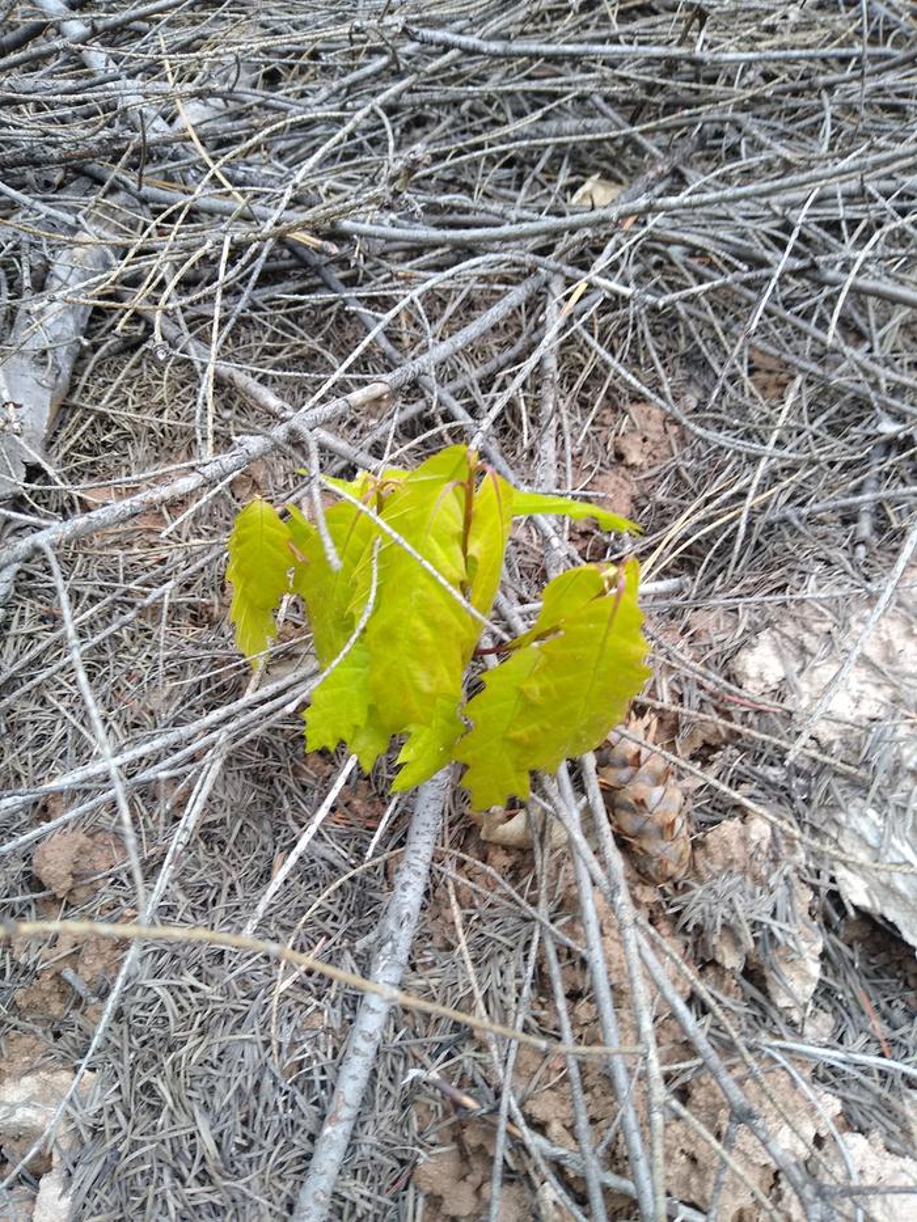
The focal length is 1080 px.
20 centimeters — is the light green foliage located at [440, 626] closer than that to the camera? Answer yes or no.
No

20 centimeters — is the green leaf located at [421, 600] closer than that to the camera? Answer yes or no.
No

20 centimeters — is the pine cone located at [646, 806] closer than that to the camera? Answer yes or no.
No

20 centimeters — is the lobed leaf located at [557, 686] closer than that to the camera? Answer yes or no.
No

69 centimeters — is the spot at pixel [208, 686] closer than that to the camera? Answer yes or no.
Yes

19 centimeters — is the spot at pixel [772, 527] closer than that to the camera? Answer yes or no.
No

